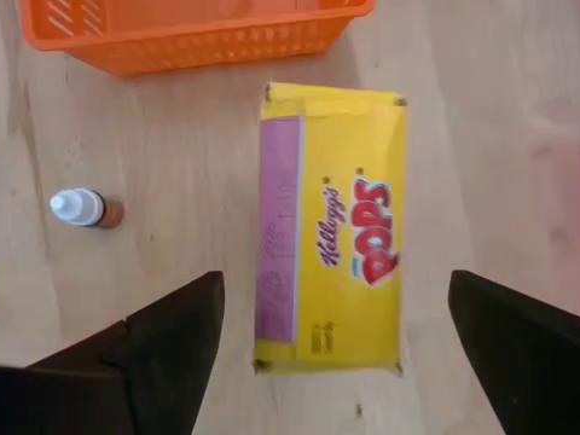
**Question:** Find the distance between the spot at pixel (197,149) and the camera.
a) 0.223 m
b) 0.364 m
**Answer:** a

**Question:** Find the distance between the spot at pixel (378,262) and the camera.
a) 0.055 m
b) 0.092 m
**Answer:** b

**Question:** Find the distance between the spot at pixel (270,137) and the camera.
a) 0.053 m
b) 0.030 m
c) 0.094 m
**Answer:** c

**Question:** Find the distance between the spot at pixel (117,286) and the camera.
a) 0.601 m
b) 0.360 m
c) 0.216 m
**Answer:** c

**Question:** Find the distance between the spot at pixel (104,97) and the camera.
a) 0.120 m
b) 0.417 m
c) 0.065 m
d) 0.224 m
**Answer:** d

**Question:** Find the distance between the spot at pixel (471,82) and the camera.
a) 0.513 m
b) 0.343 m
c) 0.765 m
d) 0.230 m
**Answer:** d

